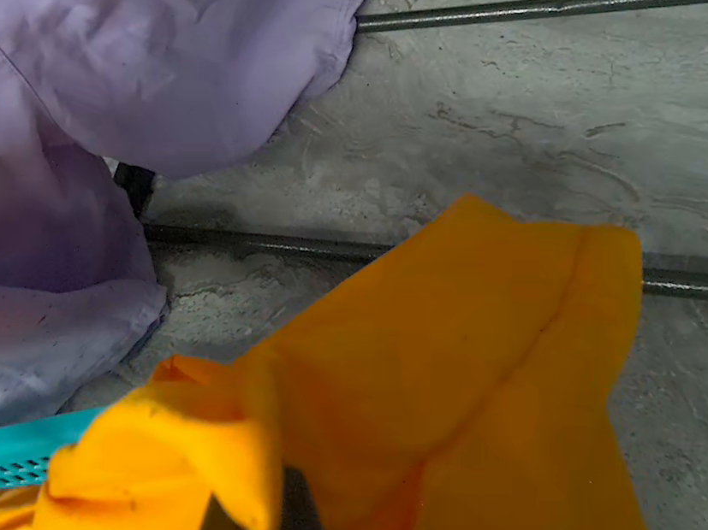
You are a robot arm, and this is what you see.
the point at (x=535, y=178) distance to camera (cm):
38.6
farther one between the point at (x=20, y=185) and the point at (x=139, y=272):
point at (x=139, y=272)
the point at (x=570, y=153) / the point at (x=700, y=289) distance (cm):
10.2
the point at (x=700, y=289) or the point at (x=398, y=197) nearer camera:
point at (x=700, y=289)
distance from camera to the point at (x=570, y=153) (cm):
38.6
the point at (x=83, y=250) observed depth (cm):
37.1
